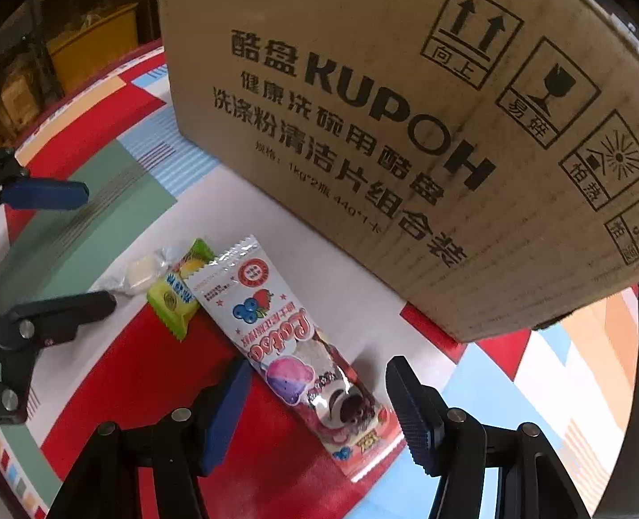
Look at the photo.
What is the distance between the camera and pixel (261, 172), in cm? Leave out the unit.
13.9
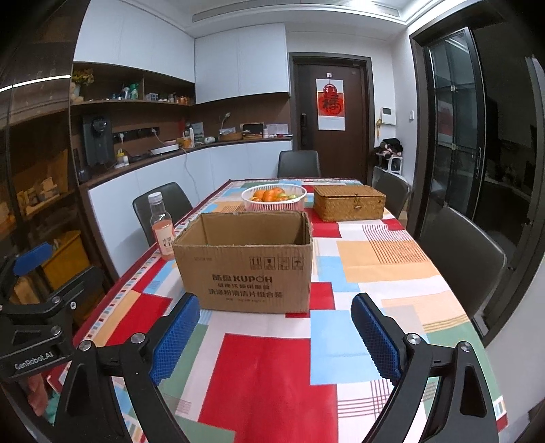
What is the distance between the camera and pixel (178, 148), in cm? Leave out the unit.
155.6
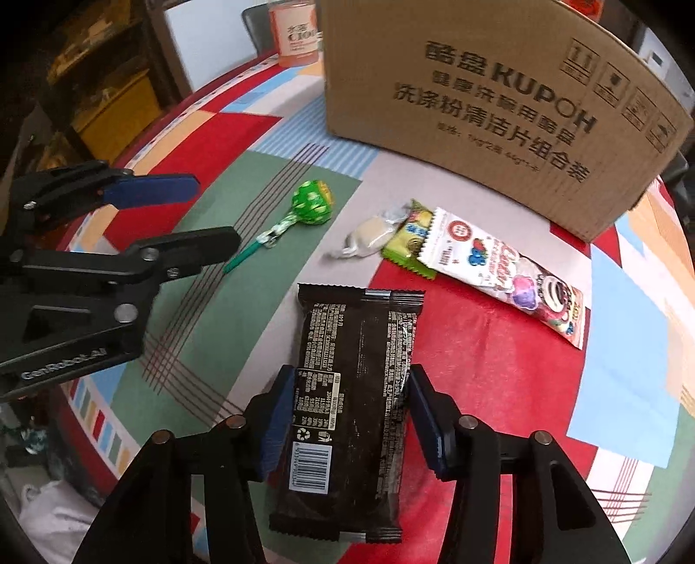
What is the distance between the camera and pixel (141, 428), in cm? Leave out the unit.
11.3
